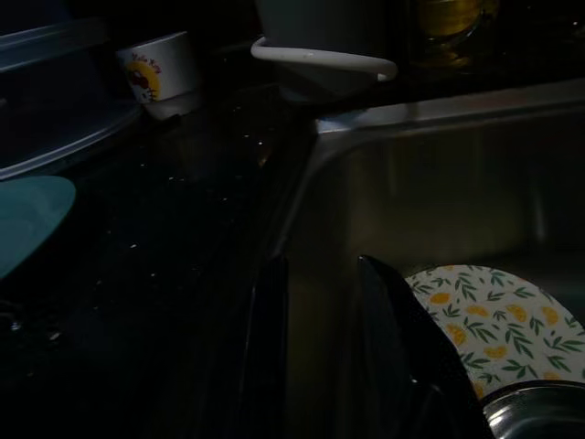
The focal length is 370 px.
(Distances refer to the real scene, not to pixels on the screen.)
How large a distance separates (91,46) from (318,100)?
22.9cm

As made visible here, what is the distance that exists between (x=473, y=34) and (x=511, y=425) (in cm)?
31.4

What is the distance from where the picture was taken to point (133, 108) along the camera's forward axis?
416mm

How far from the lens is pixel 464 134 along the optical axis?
1.044ft

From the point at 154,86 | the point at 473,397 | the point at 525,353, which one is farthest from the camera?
the point at 154,86

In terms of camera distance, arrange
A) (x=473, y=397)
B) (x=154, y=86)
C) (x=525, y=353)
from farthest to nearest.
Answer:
1. (x=154, y=86)
2. (x=525, y=353)
3. (x=473, y=397)

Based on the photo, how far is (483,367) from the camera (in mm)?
303

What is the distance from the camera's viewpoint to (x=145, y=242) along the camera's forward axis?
200 mm

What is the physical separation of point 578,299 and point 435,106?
22.1 centimetres

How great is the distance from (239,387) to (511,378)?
0.312m

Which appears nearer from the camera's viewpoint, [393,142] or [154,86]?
[393,142]

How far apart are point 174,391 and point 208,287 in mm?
47

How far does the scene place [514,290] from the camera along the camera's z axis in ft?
1.120

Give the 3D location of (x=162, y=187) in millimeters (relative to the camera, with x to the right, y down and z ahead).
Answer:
(-93, -18, 260)

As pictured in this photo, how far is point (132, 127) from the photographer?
15.74 inches

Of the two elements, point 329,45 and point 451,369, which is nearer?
point 451,369

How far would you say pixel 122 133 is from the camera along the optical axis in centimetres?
38.5

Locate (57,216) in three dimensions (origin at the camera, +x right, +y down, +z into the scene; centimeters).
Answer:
(-14.2, 0.2, 21.9)

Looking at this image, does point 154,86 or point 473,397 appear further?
point 154,86

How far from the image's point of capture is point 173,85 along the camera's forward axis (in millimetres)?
397

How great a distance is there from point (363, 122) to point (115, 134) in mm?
249

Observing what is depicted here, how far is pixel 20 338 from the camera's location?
6.01 inches

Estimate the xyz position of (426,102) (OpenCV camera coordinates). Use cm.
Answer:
(11.9, -9.7, 32.5)
